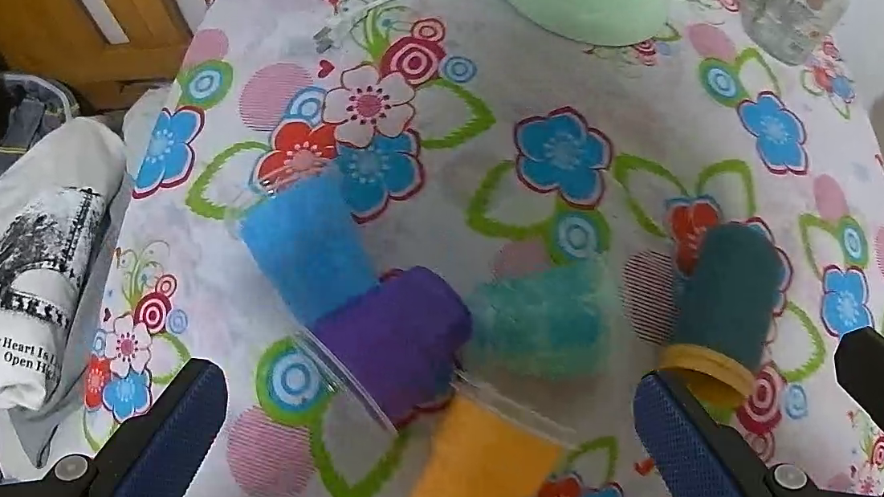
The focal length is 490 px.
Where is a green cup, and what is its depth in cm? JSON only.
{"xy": [539, 320], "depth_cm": 24.3}
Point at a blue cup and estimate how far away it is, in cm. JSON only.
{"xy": [302, 244], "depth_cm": 26.2}
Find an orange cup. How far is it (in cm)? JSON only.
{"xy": [474, 472], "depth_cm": 21.6}
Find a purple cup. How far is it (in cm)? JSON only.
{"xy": [394, 352], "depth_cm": 23.5}
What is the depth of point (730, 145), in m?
0.357
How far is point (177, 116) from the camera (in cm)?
36.0
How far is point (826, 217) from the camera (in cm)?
33.3
